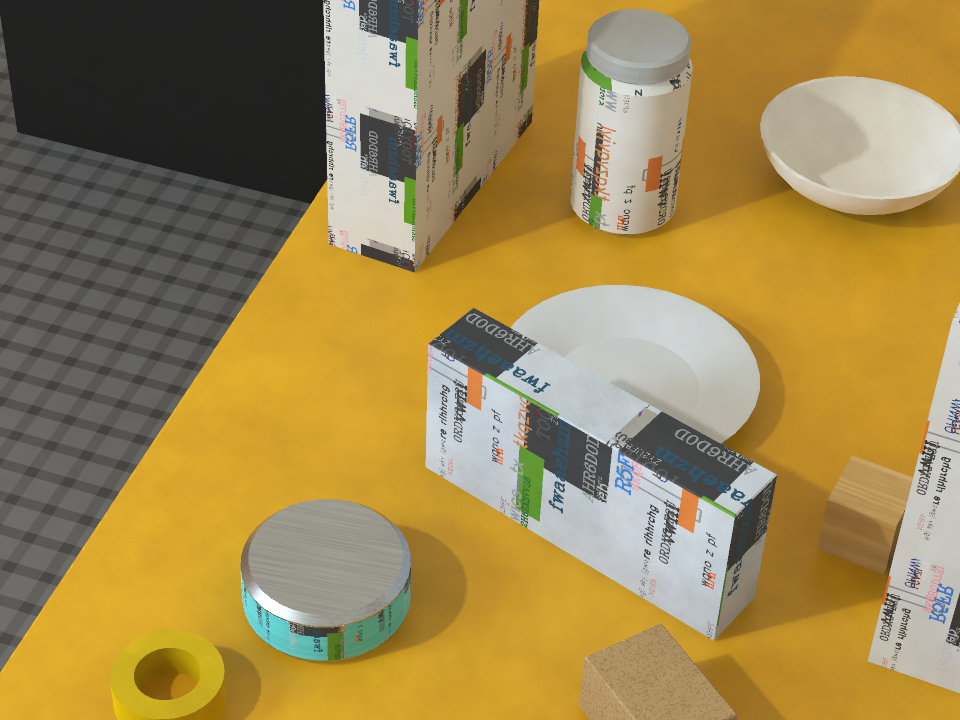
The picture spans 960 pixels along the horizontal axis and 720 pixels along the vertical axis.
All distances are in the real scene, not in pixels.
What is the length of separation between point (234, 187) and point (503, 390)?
157.6 cm

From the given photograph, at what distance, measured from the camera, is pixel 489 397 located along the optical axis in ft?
3.46

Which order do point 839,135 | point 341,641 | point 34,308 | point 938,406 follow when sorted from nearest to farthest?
point 938,406
point 341,641
point 839,135
point 34,308

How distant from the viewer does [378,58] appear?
1154 millimetres

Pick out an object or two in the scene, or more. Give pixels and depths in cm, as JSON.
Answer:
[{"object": "box", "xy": [597, 471], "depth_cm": 103.0}, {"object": "bowl", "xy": [861, 144], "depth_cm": 135.2}]

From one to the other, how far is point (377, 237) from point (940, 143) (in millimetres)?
373

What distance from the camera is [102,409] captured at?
7.452ft

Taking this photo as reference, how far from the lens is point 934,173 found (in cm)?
131.6

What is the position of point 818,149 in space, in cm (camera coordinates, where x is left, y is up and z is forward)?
(-22.1, 13.7, 134.6)

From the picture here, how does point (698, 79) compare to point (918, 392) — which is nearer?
point (918, 392)

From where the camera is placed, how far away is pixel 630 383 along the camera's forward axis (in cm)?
117.5

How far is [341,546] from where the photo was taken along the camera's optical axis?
3.394ft

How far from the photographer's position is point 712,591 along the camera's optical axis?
3.350 ft

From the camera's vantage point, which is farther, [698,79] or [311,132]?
[311,132]

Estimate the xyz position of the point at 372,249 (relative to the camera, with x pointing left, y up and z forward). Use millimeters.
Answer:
(65, 67, 1250)

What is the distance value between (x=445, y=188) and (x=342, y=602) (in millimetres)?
332

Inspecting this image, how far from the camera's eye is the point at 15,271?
8.000ft

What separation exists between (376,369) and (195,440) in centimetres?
11.5
